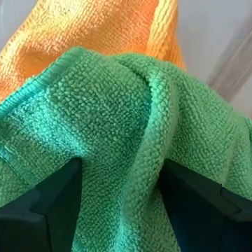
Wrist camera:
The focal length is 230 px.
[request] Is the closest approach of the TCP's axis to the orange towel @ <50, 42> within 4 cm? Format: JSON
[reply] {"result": false}
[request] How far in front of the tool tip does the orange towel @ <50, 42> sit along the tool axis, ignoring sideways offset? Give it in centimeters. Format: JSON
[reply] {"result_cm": 2.9}
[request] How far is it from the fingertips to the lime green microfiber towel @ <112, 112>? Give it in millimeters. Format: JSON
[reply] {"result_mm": 30}
